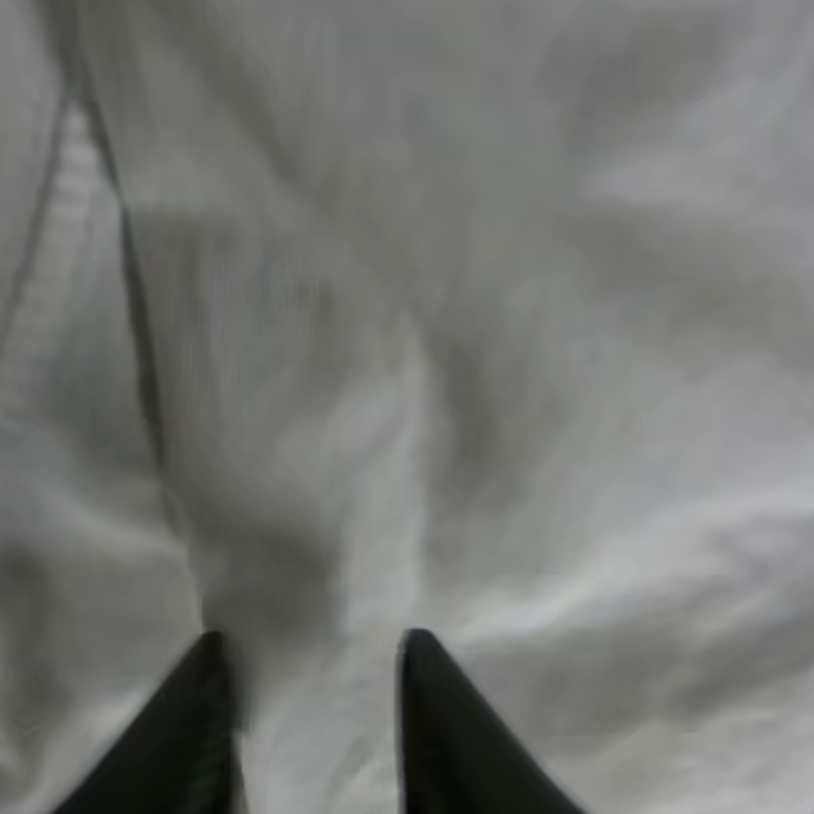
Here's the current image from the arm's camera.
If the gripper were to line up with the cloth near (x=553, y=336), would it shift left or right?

right

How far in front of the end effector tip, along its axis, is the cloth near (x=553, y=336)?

roughly 26 millimetres

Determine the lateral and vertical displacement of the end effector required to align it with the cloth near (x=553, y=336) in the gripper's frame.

right by 31 millimetres, then up by 32 millimetres

